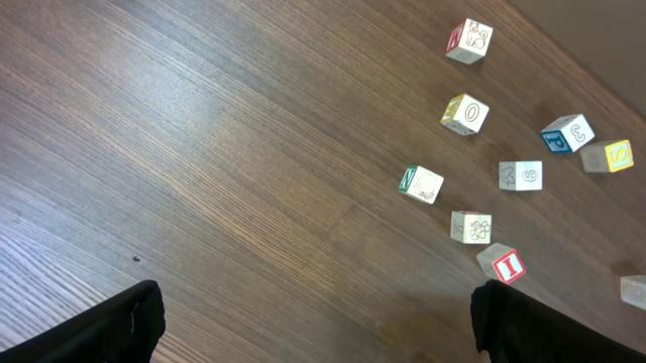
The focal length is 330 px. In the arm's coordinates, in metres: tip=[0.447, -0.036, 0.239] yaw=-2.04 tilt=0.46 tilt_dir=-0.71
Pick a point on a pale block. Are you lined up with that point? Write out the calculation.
Pale block: at (519, 172)
Where the gripper would land: (294, 210)
Offset right in the picture ≈ 0.233 m
Offset up in the picture ≈ 0.043 m
Picture right, in the arm's axes = (cos(yaw), sin(yaw)) = (cos(-2.04), sin(-2.04)) = (-0.452, -0.892)
Picture up, in the arm's axes = (-sin(yaw), cos(yaw)) = (0.892, -0.452)
Move = offset right * picture right + offset up * picture up = 0.233 * (-0.452, -0.892) + 0.043 * (0.892, -0.452) = (-0.067, -0.227) m
Target = tip + move = (0.447, -0.036) + (-0.067, -0.227) = (0.380, -0.263) m
Distance to move = sqrt((-0.067)^2 + (-0.227)^2) = 0.237 m
Lined up (within 0.02 m)? 0.237 >= 0.02, so no
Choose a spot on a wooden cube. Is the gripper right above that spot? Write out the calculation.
Wooden cube: at (469, 40)
Where the gripper would land: (294, 210)
Offset right in the picture ≈ 0.173 m
Offset up in the picture ≈ 0.175 m
Picture right, in the arm's axes = (cos(yaw), sin(yaw)) = (cos(-2.04), sin(-2.04)) = (-0.452, -0.892)
Picture up, in the arm's axes = (-sin(yaw), cos(yaw)) = (0.892, -0.452)
Move = offset right * picture right + offset up * picture up = 0.173 * (-0.452, -0.892) + 0.175 * (0.892, -0.452) = (0.078, -0.233) m
Target = tip + move = (0.447, -0.036) + (0.078, -0.233) = (0.525, -0.269) m
Distance to move = sqrt(0.078^2 + (-0.233)^2) = 0.246 m
Lined up (within 0.02 m)? 0.246 >= 0.02, so no
